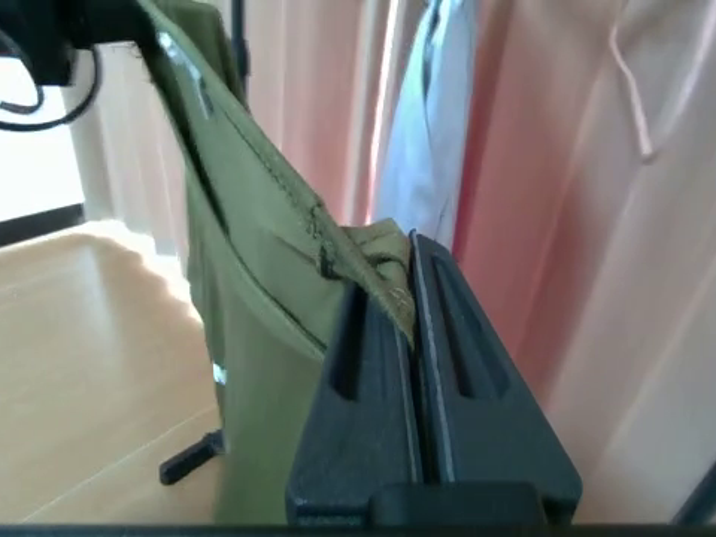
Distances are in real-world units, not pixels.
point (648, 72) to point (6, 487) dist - 1.309 m
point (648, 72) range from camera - 0.438 m
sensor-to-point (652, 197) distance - 0.475 m
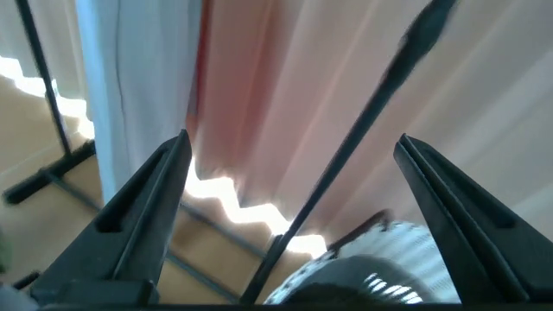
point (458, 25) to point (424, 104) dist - 0.135 m
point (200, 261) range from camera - 0.813 m
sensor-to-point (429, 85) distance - 0.478 m
